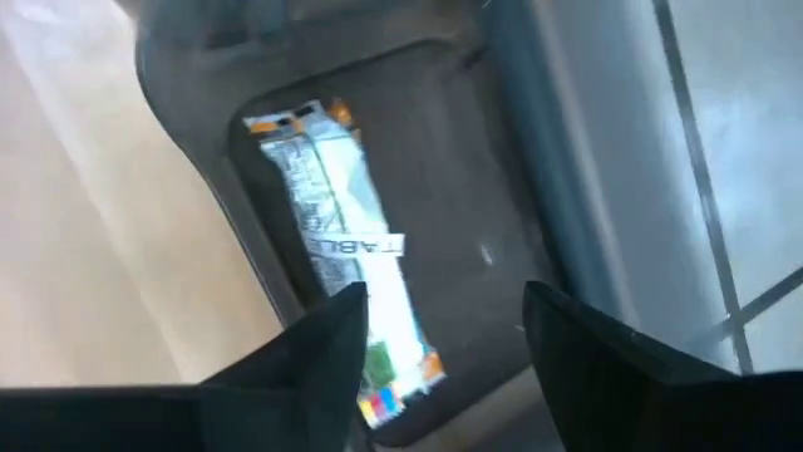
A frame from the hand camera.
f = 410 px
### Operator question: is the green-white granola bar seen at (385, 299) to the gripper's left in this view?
yes

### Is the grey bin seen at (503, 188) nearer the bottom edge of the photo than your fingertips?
no

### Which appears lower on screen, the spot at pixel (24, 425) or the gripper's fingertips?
the spot at pixel (24, 425)

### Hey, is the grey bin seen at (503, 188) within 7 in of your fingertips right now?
yes

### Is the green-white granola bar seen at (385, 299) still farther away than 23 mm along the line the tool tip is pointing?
yes

